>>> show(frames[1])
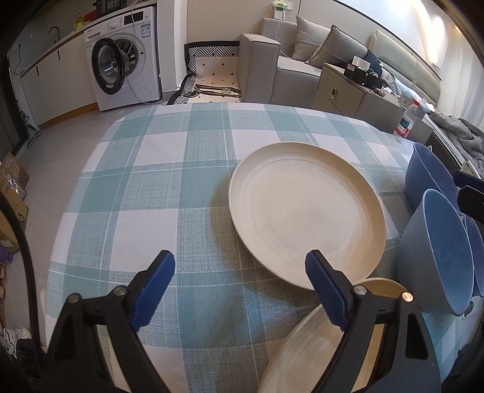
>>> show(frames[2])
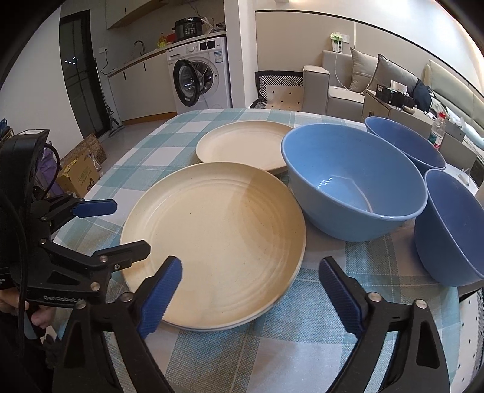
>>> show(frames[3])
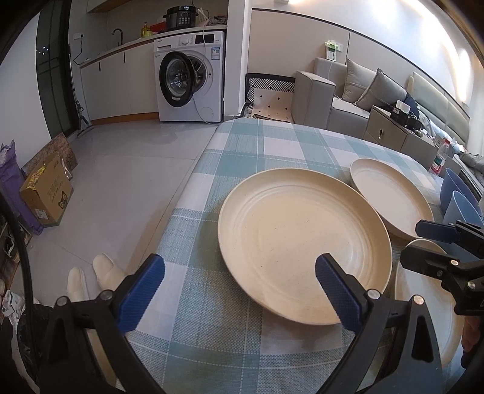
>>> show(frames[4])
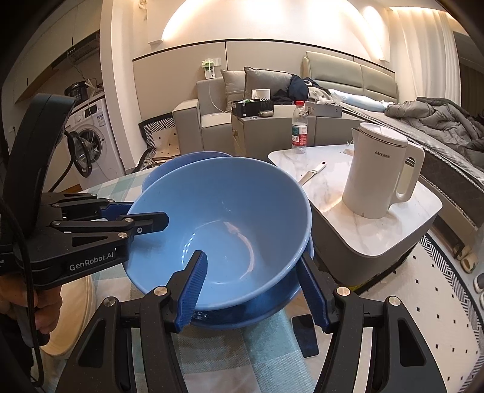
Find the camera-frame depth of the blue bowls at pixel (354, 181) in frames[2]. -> around 22.7 cm
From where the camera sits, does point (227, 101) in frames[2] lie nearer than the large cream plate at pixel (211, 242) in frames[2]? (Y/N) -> N
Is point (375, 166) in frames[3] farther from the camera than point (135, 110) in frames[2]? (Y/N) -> N
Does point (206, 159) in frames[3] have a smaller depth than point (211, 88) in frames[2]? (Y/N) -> Y
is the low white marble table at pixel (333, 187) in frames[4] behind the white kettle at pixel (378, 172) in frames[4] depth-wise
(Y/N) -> Y
